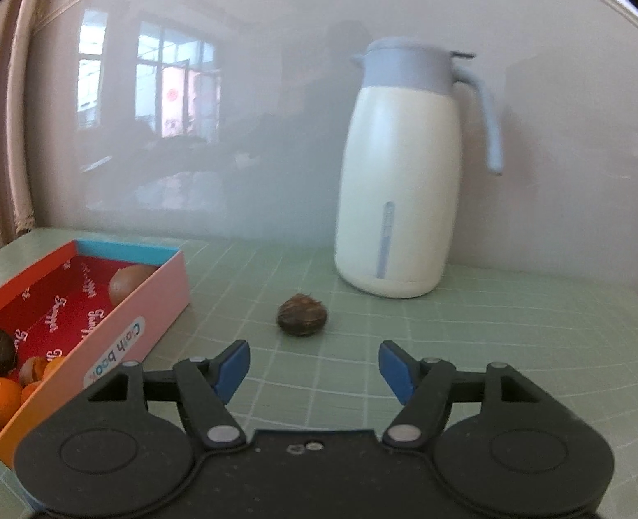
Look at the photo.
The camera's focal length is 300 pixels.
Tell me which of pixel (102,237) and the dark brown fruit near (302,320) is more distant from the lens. Pixel (102,237).
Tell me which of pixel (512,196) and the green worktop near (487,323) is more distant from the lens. Pixel (512,196).
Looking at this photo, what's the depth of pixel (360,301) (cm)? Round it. 31 cm.
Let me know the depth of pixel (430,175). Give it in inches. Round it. 11 in.
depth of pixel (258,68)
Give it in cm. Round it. 36 cm.
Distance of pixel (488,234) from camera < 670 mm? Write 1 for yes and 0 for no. 1
